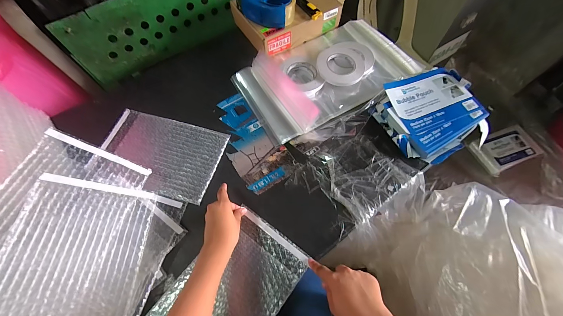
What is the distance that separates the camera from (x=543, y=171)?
1.25 meters

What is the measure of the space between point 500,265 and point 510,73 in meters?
1.43

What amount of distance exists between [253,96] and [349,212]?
38.2 centimetres

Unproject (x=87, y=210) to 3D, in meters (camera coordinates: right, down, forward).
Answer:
(-0.347, 0.095, 0.434)

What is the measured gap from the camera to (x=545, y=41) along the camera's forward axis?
1.19 meters

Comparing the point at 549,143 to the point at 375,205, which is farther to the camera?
the point at 549,143

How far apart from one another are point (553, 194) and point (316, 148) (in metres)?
1.45

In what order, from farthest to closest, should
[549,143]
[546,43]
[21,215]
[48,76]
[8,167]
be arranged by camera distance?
[549,143], [546,43], [48,76], [8,167], [21,215]

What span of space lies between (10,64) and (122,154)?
409mm

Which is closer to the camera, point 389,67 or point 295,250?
point 295,250

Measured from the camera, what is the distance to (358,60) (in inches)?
26.00

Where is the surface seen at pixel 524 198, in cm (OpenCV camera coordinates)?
(124.9, 20.7, 124.5)

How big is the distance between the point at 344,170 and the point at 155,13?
0.72 meters

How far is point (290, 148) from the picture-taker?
1.927 feet

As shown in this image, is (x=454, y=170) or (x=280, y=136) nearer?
(x=280, y=136)

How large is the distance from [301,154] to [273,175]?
8.5 centimetres

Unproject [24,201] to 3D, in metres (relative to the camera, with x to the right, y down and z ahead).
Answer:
(-0.415, 0.071, 0.392)

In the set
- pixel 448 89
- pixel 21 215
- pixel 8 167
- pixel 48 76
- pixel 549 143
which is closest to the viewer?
pixel 21 215

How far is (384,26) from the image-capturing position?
1177 mm

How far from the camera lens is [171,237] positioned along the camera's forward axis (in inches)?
19.44

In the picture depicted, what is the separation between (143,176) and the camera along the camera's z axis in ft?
1.69

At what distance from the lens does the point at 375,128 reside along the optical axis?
0.60 m

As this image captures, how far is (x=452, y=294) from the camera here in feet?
1.52
